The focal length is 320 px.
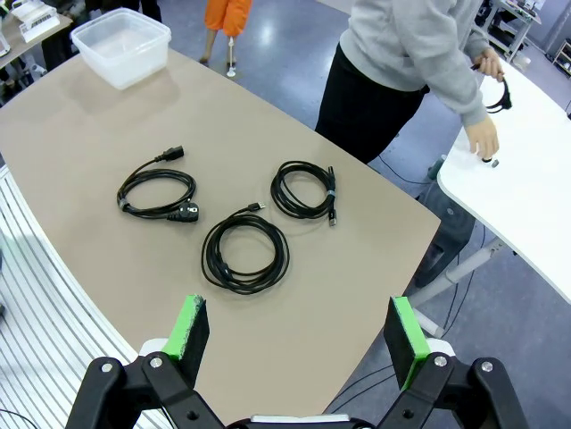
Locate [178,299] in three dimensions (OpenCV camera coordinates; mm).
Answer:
(-181, 132, 515)

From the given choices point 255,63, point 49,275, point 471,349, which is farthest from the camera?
point 255,63

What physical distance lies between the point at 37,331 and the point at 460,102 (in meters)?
1.130

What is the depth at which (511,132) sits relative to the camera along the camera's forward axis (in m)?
0.910

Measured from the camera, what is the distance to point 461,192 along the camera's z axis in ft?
2.389

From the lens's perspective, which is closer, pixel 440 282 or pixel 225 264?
pixel 225 264

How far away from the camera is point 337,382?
48.0 cm

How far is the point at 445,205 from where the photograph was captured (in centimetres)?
130.0

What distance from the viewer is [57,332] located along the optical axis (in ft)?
1.863

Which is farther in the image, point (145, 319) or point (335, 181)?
point (335, 181)

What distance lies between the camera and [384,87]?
0.786 m

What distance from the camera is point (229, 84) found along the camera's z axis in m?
0.801

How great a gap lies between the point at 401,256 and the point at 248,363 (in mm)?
352

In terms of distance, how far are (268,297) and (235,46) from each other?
8.124 ft

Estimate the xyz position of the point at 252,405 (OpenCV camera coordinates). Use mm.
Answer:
(-52, 287, 448)

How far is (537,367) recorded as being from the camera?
4.434 ft

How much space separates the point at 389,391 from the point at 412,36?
142.1 centimetres
